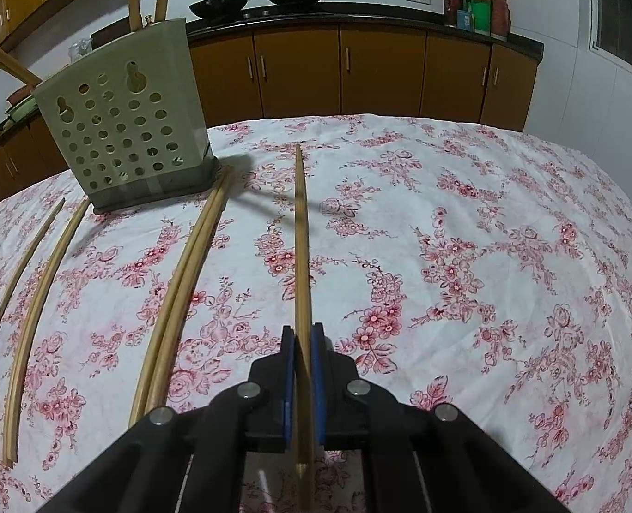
- Tell me how far into the scene pixel (325, 43) sits, measured from the camera. Use mm. Return JSON.
- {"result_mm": 1007}
- What distance is pixel (424, 202) from the camera at? Use mm. Return JSON.
- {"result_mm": 203}
- Note to self: check how much farther pixel (204, 67) is from the camera than pixel (168, 416). Use mm. Return JSON.
- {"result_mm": 969}
- Along the viewing direction, how far away is pixel (204, 143)? Use mm. Return JSON.
- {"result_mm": 216}
- What's the z-distance of pixel (485, 77) from the camera? Use mm. Return JSON.
- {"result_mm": 1084}
